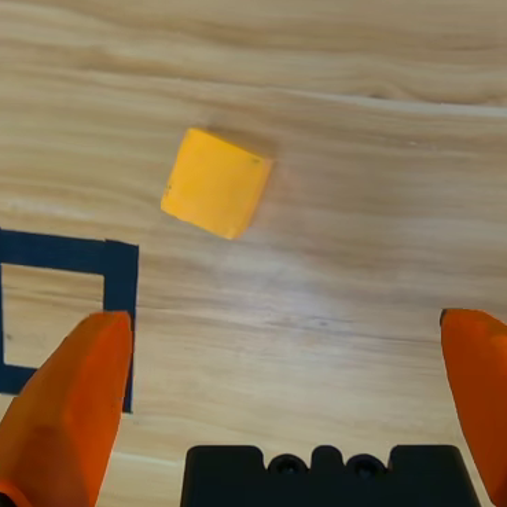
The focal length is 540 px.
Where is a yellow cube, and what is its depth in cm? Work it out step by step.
Position in the image: (217, 180)
Endpoints: (197, 225), (232, 144)
Apparent span = sqrt((232 - 197)**2 + (225 - 144)**2) = 88 px
True span ~ 3.9 cm
Distance = focal length * true span / apparent span = 540 * 3.9 / 88 = 23.9 cm
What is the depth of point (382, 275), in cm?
28.2
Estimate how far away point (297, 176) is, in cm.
27.5
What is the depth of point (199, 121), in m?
0.274
